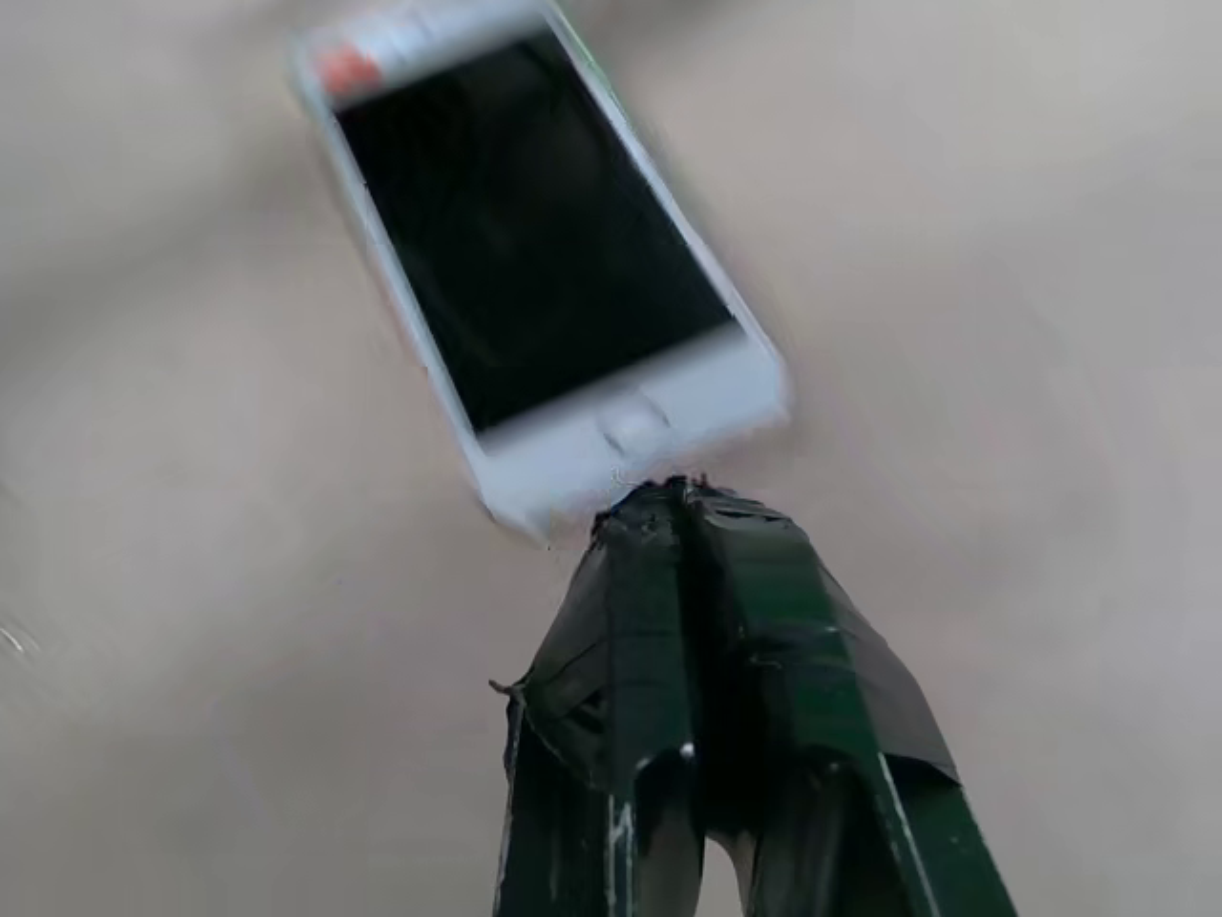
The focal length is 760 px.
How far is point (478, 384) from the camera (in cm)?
13.3
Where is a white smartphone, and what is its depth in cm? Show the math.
Pixel: (592, 348)
Opposite edges: (392, 299), (660, 176)
Size in the image = √((660 − 392)² + (299 − 176)²) = 295 px
Physical size ≈ 5.7 cm
Depth = focal length × physical size ÷ size in the image = 760 × 5.7 ÷ 295 = 14.7 cm
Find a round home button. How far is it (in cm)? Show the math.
Pixel: (634, 425)
Opposite edges: (613, 405), (656, 448)
Size in the image = √((656 − 613)² + (448 − 405)²) = 61 px
Physical size ≈ 1.1 cm
Depth = focal length × physical size ÷ size in the image = 760 × 1.1 ÷ 61 = 13.7 cm
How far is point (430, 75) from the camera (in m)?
0.157
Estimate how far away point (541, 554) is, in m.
0.133
